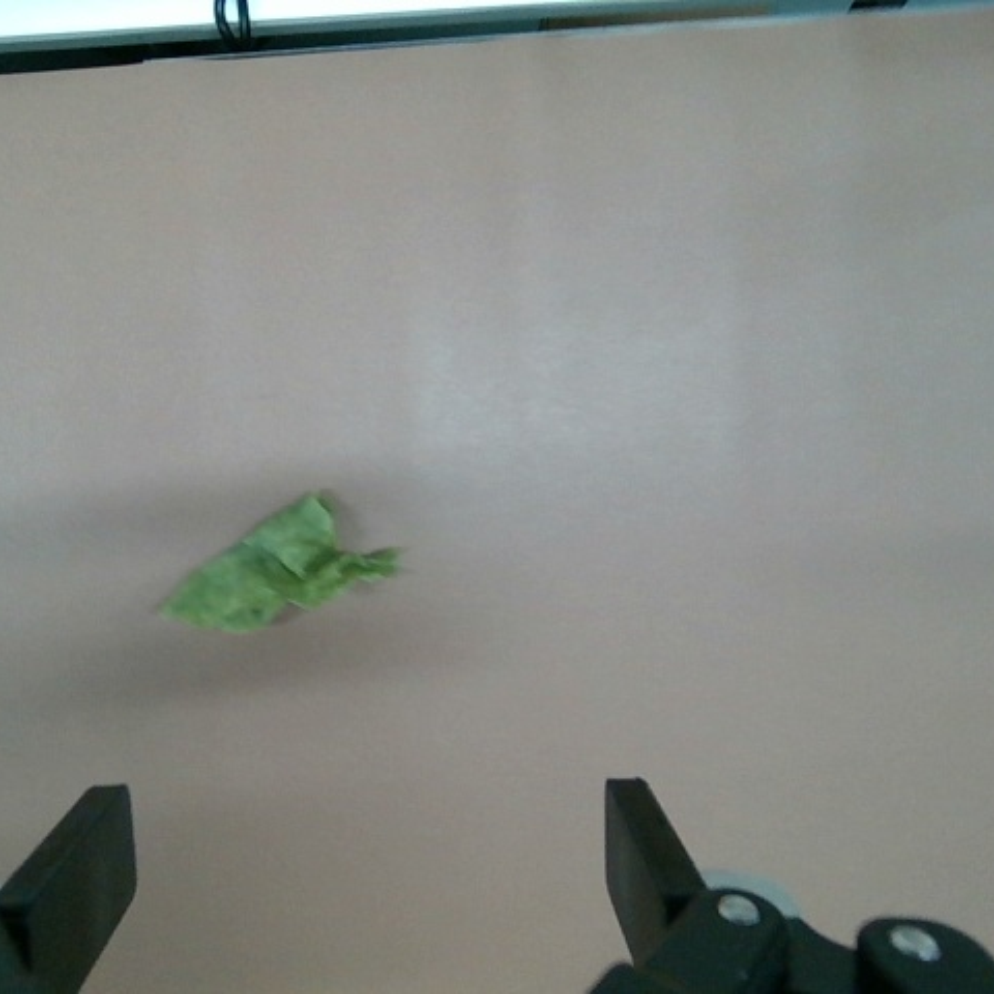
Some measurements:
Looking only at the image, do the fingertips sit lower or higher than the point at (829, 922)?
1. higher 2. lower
1.
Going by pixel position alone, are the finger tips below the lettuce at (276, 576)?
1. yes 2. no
1.
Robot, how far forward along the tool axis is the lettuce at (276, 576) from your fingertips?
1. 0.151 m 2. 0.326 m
2.
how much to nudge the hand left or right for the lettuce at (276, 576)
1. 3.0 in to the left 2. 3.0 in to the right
1.
